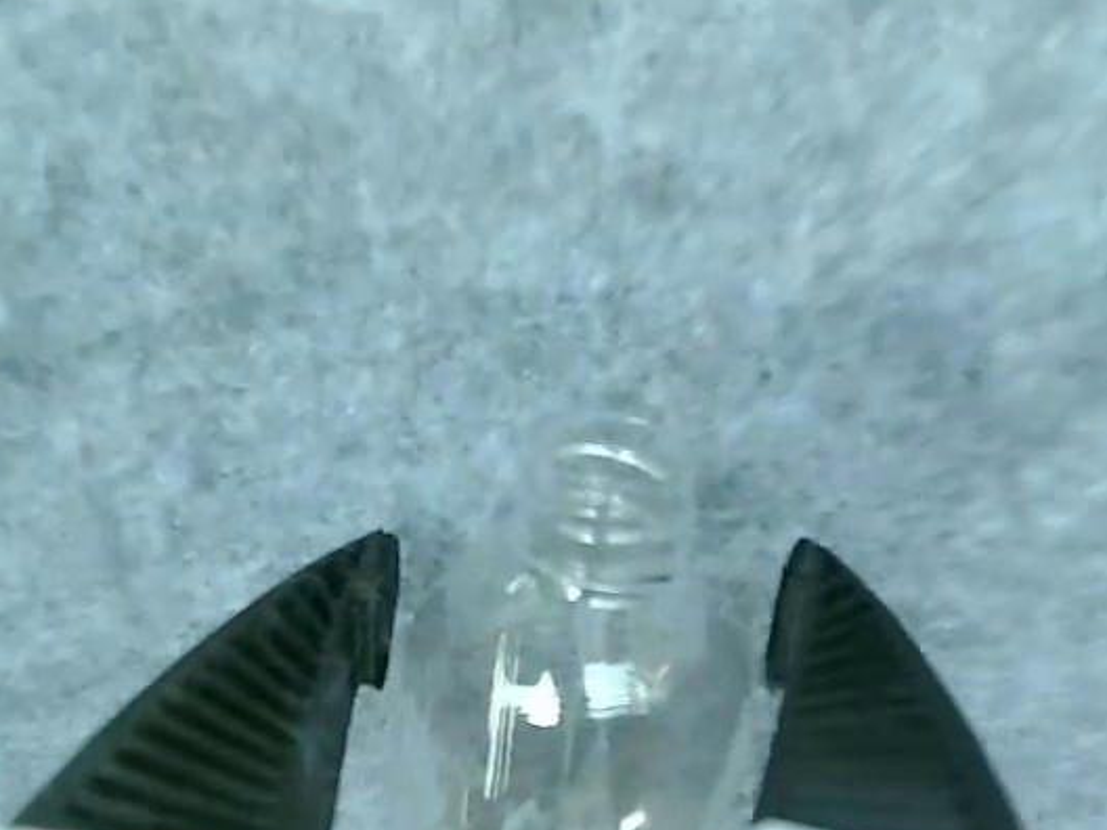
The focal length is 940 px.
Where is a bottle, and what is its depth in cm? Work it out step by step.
Location: (579, 671)
Edges: (407, 650), (747, 650)
Size in the image = 747 - 407 = 340 px
Physical size ≈ 4.5 cm
Depth = focal length × physical size / size in the image = 940 × 4.5 / 340 = 12.4 cm
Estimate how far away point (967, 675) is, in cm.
13.4
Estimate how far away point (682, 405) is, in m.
0.119
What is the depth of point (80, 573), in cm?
13.2
